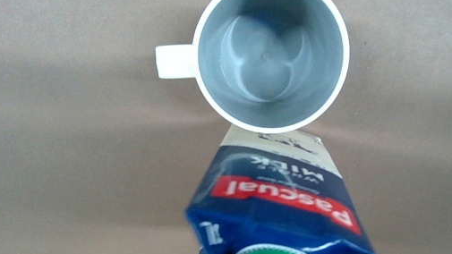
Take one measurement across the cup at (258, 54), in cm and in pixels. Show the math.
Real size ≈ 8.1 cm
Opposite edges: (212, 0), (314, 118)
Size in pixels = √((314 - 212)² + (118 - 0)²) = 156 px
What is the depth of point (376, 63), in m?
0.274
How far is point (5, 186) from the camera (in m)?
0.303
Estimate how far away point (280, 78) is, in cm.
27.4
